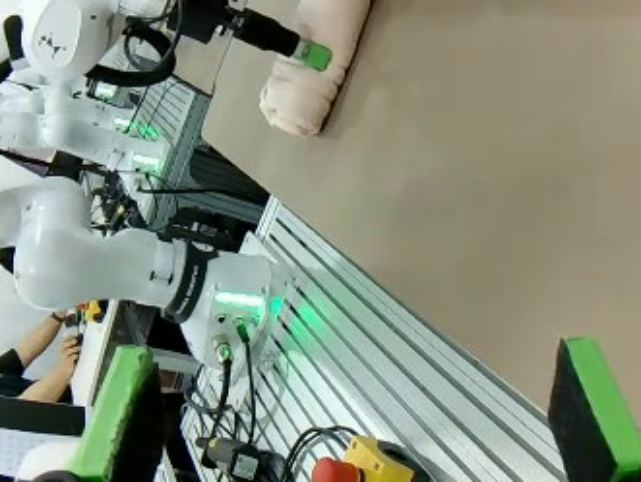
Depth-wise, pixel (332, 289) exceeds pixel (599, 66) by 0.54 m.
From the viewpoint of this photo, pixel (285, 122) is 0.75 m away.
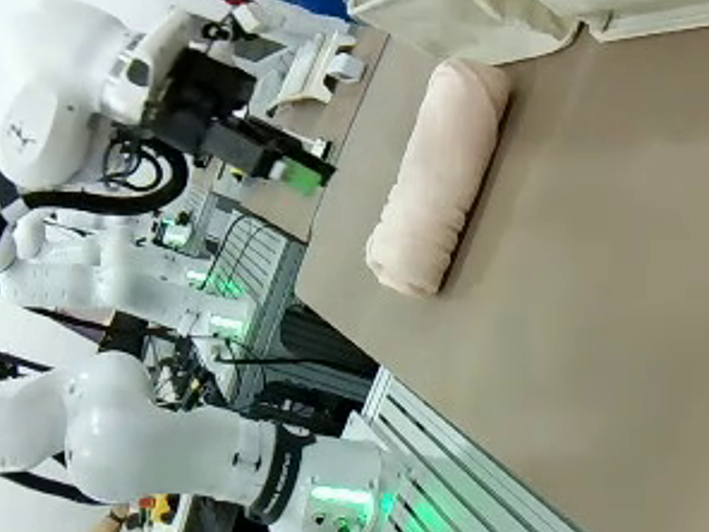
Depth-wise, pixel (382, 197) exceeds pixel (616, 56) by 0.38 m.
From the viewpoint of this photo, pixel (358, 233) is 1.06 m away.
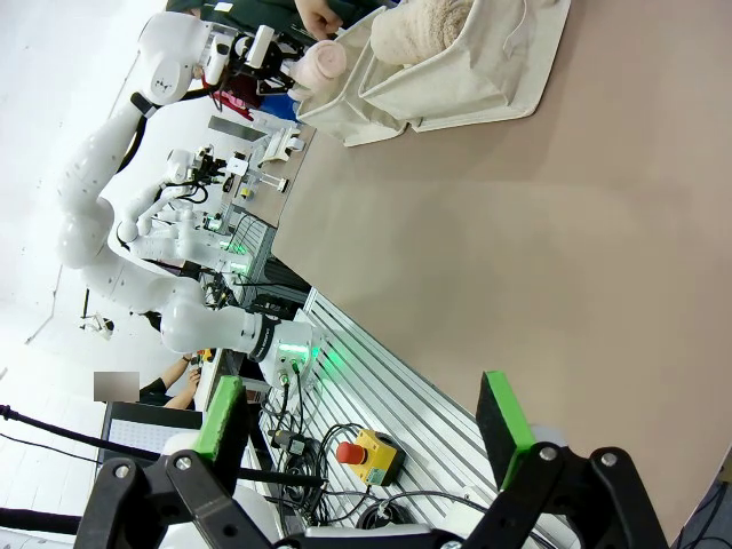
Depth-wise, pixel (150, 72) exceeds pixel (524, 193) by 0.19 m.
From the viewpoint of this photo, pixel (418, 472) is 0.63 m away.
